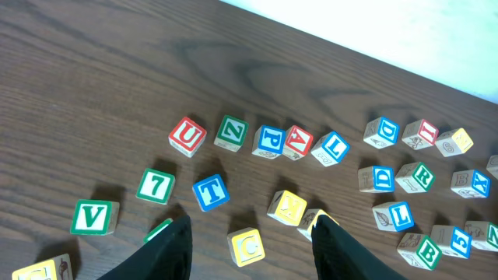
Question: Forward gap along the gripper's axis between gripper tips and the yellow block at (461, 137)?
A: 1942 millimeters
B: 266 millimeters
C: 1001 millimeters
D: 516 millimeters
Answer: B

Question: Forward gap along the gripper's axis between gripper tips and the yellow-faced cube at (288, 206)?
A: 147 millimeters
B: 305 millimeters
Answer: A

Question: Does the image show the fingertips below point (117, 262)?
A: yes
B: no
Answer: B

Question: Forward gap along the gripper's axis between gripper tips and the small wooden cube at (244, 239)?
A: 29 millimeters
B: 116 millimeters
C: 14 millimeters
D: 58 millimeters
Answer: B

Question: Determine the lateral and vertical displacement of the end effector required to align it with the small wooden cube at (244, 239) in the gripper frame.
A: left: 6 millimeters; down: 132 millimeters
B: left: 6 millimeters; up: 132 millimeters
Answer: A

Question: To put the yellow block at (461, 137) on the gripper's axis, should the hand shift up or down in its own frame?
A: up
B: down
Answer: B

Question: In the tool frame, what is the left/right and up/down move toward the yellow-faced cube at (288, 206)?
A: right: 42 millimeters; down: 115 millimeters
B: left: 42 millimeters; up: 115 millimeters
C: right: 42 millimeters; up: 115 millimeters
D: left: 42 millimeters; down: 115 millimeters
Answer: A

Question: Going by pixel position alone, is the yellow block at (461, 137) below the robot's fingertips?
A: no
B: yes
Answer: A

